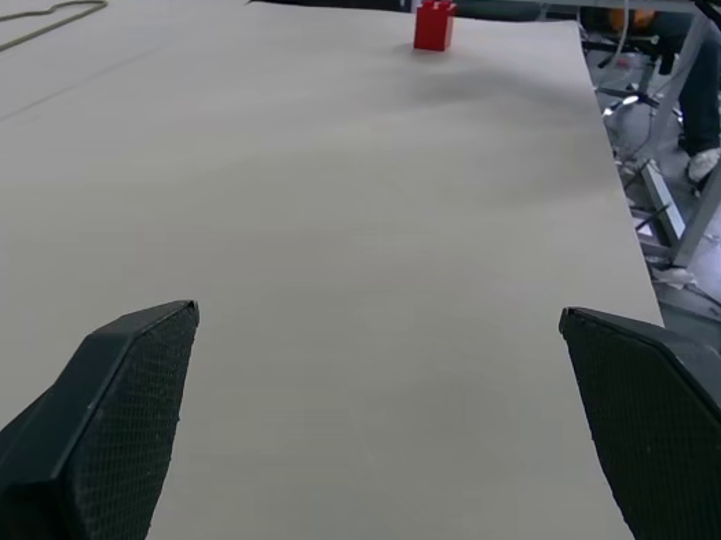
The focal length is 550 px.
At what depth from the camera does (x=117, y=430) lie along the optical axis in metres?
0.066

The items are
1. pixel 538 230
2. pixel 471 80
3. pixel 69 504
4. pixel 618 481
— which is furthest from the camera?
pixel 471 80

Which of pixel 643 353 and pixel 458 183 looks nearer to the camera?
pixel 643 353

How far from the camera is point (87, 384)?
0.065 m

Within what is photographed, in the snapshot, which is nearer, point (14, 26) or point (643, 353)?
point (643, 353)

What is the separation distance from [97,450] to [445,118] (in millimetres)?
377

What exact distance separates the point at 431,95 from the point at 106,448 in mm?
427

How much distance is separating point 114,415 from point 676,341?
76 millimetres

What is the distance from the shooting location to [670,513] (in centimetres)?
7.0

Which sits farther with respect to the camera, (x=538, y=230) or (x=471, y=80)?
(x=471, y=80)

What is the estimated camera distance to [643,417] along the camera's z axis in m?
0.077

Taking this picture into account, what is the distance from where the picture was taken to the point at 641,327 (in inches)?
3.34

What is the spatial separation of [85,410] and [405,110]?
385mm

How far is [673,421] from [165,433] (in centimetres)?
7.2

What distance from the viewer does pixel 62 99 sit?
42.4 centimetres

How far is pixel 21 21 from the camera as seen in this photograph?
652mm

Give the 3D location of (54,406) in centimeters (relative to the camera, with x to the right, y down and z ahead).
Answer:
(-3.6, 1.6, 6.2)

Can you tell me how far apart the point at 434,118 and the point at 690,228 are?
1.162 meters

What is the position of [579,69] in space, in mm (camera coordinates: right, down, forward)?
(202, -186, 510)

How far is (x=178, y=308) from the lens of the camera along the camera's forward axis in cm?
9.3

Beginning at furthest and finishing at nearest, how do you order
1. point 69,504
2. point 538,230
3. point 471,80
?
point 471,80 > point 538,230 > point 69,504

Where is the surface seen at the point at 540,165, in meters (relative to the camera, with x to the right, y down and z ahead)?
(0.110, -0.064, 0.338)

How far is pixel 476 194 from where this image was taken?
30.5cm
